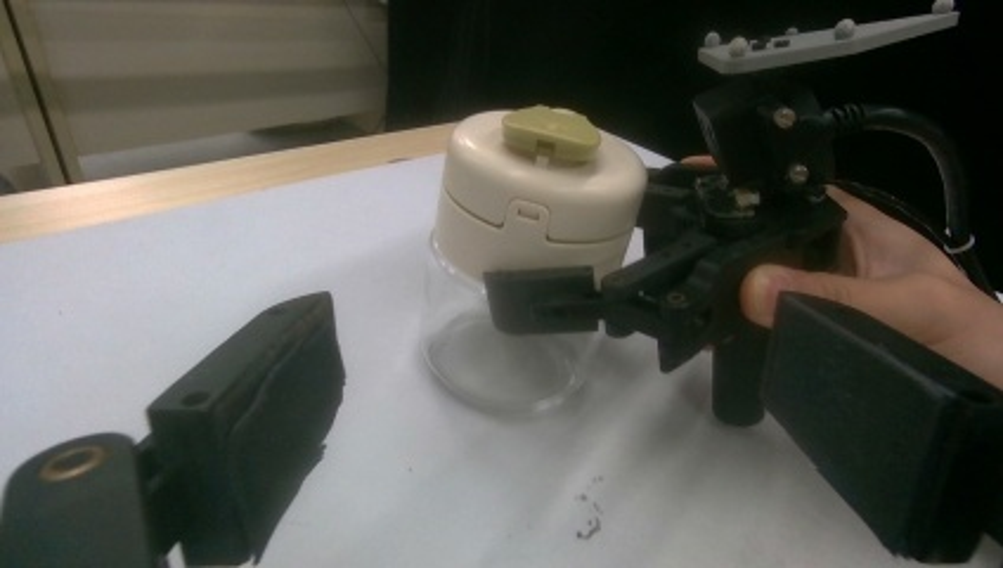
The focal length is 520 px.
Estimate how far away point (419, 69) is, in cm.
157.9
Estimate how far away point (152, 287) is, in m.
0.260
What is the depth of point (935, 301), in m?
0.160
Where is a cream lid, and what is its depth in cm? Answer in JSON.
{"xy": [538, 178], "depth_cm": 17.1}
